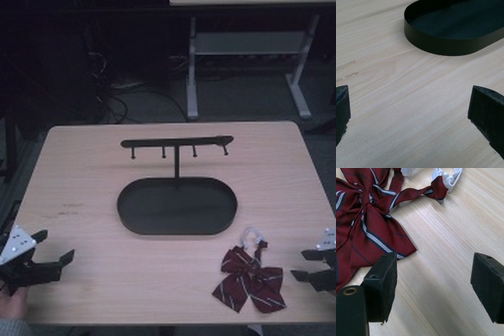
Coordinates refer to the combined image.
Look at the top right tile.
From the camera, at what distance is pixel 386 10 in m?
0.349

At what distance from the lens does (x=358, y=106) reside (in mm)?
182

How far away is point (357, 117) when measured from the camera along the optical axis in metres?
0.173

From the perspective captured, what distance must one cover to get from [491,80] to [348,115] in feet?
0.664

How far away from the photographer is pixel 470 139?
0.171m

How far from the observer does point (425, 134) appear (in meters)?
0.170

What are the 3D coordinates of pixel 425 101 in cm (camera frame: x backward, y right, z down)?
(-19.7, 0.6, 2.2)

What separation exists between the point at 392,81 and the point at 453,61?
4.04 inches

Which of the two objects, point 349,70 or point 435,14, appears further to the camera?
point 435,14

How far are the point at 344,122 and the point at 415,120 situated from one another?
10.9cm

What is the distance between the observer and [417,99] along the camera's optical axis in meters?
0.198

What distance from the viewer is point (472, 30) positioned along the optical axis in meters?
0.304

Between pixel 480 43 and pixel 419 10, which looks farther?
pixel 419 10

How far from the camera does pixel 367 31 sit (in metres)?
0.289

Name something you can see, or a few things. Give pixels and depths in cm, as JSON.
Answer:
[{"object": "black tray", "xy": [458, 42], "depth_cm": 23.9}]

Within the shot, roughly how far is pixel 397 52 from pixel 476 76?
0.414ft

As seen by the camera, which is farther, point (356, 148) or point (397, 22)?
point (397, 22)

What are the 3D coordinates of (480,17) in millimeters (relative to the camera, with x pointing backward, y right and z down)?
(-338, 124, -139)
